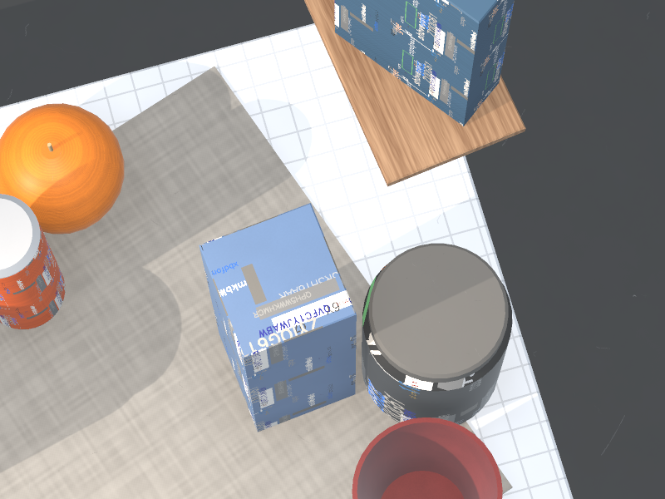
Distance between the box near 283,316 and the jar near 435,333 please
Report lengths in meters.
Around 0.11 m.
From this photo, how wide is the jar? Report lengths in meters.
Around 0.09 m, I'd say.
